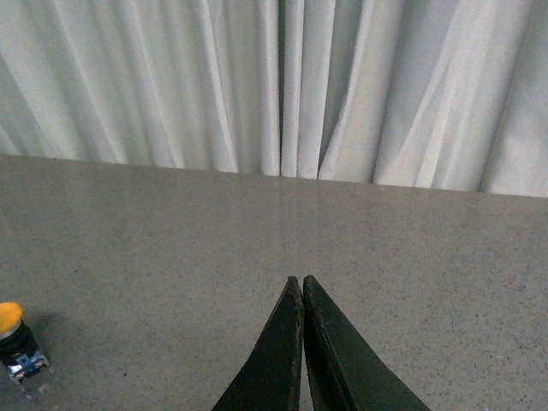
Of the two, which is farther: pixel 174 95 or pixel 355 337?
pixel 174 95

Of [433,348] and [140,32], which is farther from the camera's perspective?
[140,32]

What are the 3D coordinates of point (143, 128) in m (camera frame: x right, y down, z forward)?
(-0.273, -0.168, 0.708)

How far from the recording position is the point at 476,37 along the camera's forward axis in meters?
0.461

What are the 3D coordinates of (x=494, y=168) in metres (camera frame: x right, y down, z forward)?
(0.370, -0.069, 0.568)

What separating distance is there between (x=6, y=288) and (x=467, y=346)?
543 millimetres

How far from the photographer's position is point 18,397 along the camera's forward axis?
0.308 metres

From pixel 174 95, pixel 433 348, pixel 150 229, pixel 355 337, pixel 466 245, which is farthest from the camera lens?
pixel 174 95

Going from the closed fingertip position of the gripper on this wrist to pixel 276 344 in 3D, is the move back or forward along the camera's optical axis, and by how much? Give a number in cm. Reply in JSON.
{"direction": "back", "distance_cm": 3.0}

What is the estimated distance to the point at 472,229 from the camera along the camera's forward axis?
0.509 meters

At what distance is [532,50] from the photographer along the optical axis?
1.532ft

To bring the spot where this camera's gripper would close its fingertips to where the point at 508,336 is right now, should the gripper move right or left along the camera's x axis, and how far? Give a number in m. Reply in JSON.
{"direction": "right", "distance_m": 0.235}

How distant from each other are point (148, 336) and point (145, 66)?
481mm

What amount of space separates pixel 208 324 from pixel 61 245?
285 millimetres

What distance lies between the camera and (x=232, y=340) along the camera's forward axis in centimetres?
35.7

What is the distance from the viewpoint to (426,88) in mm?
492

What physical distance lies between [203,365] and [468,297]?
0.309m

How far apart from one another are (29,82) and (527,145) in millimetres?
921

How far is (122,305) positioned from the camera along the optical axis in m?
0.401

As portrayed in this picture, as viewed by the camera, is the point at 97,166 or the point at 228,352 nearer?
the point at 228,352

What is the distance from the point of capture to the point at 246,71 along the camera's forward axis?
584 mm

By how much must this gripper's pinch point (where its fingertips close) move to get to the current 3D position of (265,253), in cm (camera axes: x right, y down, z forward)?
(-2.1, 3.8, 37.8)

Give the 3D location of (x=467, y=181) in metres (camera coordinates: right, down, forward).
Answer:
(0.345, -0.049, 0.606)

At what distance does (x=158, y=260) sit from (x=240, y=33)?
0.382 meters

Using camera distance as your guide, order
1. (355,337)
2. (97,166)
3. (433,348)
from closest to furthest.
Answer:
(355,337) < (433,348) < (97,166)

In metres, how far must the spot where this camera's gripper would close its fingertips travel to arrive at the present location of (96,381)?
0.315

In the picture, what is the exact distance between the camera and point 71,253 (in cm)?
48.6
